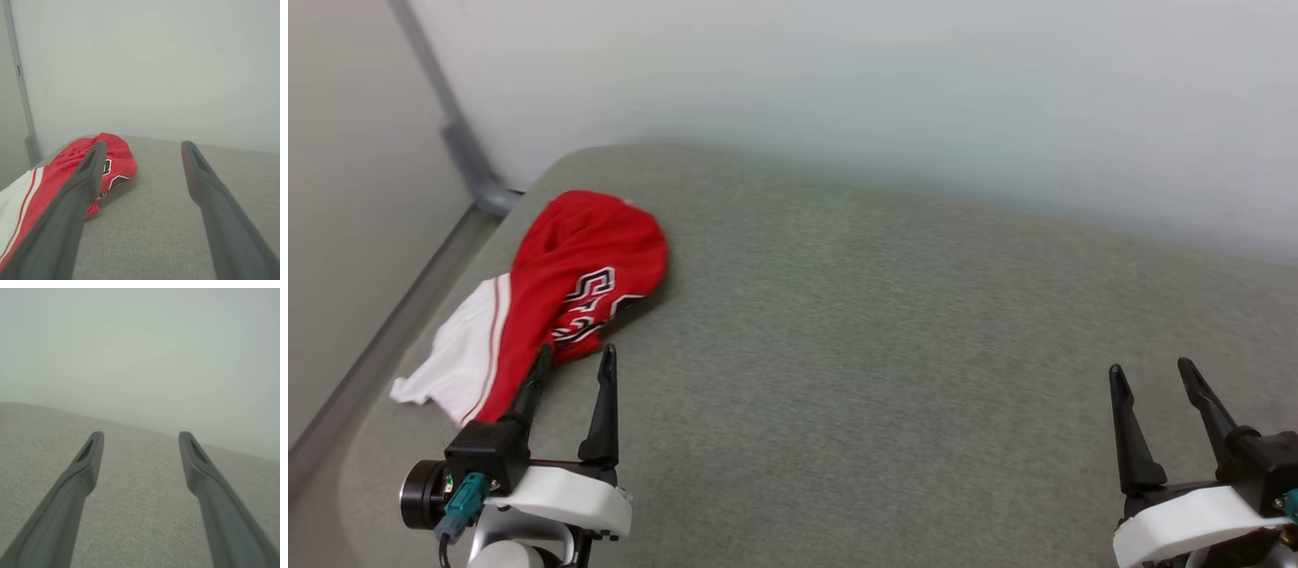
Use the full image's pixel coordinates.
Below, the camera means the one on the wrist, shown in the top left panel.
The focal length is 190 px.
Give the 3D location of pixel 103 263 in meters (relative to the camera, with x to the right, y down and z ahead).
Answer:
(-0.043, 0.146, 0.228)

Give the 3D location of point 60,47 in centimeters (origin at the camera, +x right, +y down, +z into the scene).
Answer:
(-27.9, -32.3, 66.3)

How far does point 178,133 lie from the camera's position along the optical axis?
688 millimetres

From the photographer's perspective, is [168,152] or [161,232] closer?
[161,232]

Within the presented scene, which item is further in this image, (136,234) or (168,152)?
(168,152)

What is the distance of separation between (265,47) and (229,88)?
0.489ft

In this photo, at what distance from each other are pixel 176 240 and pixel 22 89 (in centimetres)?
78.5

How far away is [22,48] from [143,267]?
31.90 inches

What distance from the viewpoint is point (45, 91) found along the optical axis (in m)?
0.750

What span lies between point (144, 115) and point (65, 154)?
1.203ft

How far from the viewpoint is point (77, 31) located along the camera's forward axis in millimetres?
626

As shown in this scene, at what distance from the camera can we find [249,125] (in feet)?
2.016

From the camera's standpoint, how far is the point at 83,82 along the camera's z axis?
69.5cm

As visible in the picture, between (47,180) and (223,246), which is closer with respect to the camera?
(223,246)

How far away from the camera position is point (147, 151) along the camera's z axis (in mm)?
464

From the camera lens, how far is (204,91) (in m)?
0.606

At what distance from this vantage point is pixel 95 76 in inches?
26.63

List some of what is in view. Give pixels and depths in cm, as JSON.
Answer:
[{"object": "garment", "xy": [57, 175], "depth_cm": 28.8}]
